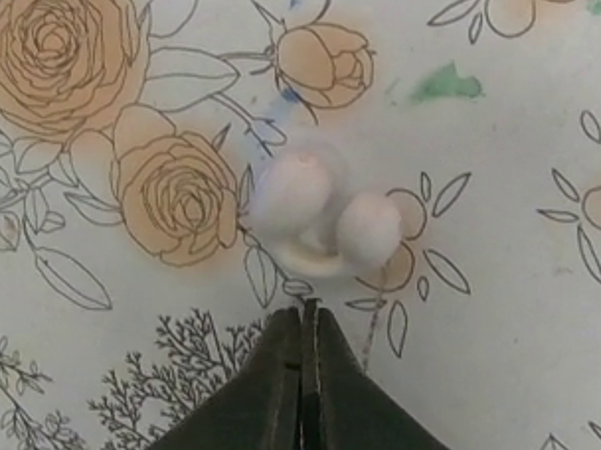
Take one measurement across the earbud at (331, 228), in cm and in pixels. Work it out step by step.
True size ~ 2.9 cm
Edges: (264, 171), (377, 267)
Size in pixels = sqrt((377 - 264)**2 + (267 - 171)**2) = 148 px
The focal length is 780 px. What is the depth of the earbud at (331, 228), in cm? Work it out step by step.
Distance = focal length * true size / size in pixels = 780 * 2.9 / 148 = 15.3 cm
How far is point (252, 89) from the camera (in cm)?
15.1
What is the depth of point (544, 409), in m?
0.144
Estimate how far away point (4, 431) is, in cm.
17.4
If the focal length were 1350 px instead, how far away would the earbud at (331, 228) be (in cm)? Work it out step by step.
Distance = focal length * true size / size in pixels = 1350 * 2.9 / 148 = 26.5 cm
